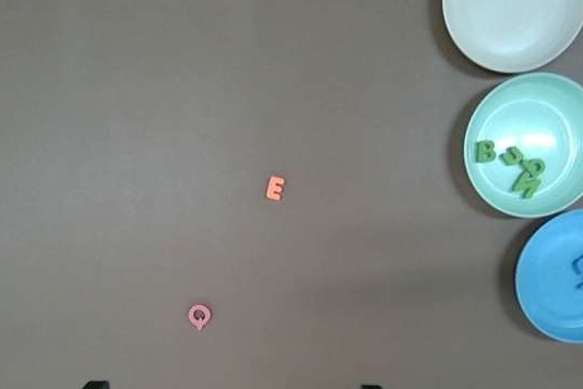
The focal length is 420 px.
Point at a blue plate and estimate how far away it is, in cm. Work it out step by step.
Position in the image: (562, 262)
Endpoints: (562, 214), (562, 340)
Apparent size = 340 − 214 = 126 px
Real size ≈ 18.7 cm
Distance from the camera = focal length × real size ÷ apparent size = 420 × 18.7 ÷ 126 = 62.3 cm
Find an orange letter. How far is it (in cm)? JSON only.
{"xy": [276, 183], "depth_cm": 61.7}
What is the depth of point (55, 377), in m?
0.664
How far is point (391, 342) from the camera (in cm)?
64.9
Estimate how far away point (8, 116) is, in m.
0.618
